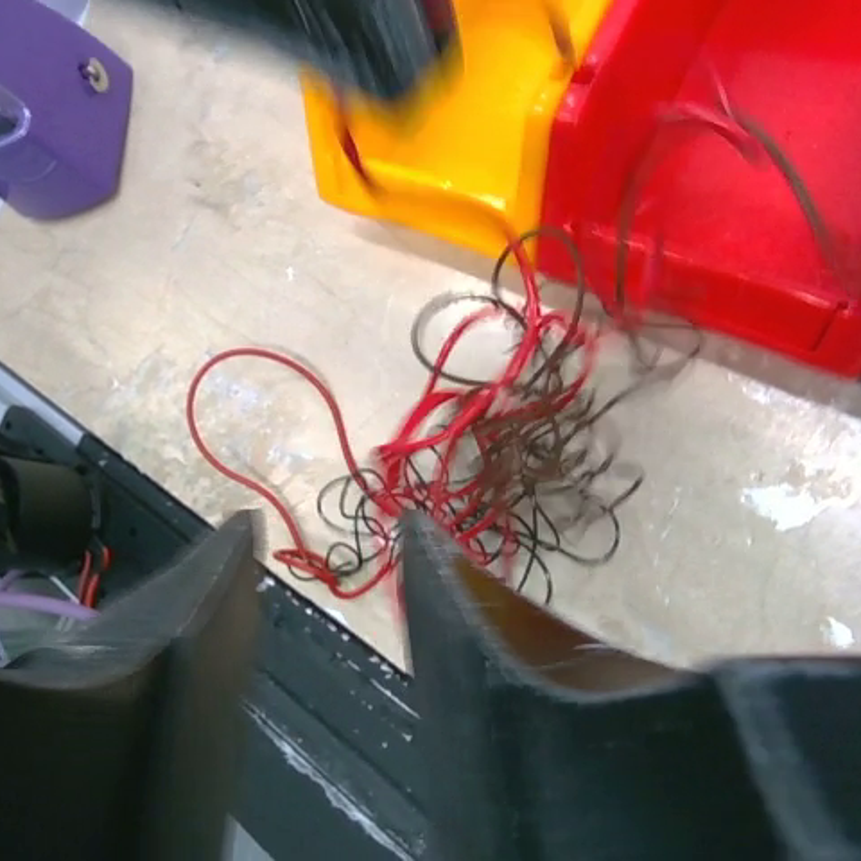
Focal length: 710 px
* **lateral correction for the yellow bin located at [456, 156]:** Right
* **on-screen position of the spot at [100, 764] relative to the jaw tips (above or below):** Below
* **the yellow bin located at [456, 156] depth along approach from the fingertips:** 0.248 m
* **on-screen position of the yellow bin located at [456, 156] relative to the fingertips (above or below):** Above
